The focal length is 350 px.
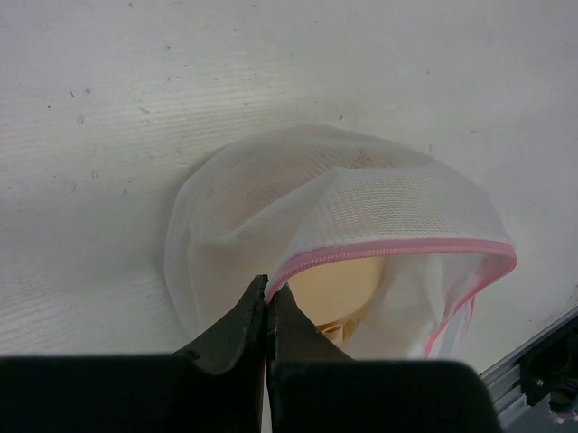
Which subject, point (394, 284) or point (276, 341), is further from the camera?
point (394, 284)

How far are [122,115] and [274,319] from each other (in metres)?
0.167

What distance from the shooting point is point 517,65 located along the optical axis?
361 millimetres

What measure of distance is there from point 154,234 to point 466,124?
29.6 centimetres

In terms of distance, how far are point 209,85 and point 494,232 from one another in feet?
0.595

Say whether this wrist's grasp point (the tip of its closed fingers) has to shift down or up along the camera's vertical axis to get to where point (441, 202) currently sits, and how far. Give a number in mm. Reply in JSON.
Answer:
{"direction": "up", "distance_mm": 31}

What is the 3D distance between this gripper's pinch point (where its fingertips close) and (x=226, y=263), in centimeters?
7.5

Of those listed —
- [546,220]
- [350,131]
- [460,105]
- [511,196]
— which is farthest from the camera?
[546,220]

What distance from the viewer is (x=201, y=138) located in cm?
22.4

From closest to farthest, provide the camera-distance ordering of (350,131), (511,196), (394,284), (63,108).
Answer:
(63,108)
(394,284)
(350,131)
(511,196)

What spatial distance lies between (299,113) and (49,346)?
0.215m

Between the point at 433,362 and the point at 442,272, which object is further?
the point at 442,272

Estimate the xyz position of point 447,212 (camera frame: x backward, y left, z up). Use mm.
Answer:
(-140, -61, 3)

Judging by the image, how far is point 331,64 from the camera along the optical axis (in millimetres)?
260

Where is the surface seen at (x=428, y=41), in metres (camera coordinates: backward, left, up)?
(-0.301, -0.115, 0.153)

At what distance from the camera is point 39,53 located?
0.592 feet

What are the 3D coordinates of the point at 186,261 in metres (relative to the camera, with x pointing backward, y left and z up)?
(-0.220, 0.068, -0.026)

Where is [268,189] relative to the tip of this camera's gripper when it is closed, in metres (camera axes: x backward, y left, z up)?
(-0.074, 0.008, 0.043)

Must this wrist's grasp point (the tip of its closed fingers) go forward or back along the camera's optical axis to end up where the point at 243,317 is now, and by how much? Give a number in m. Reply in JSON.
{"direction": "back", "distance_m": 0.052}

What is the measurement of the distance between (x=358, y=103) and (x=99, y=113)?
18.2 centimetres

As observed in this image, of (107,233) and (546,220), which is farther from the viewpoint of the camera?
(546,220)

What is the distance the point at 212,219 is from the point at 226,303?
0.177ft

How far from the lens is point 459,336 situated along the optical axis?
370 millimetres

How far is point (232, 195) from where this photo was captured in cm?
21.9

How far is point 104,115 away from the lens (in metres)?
0.197

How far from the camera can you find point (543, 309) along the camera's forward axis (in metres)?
0.450

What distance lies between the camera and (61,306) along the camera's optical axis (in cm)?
20.0
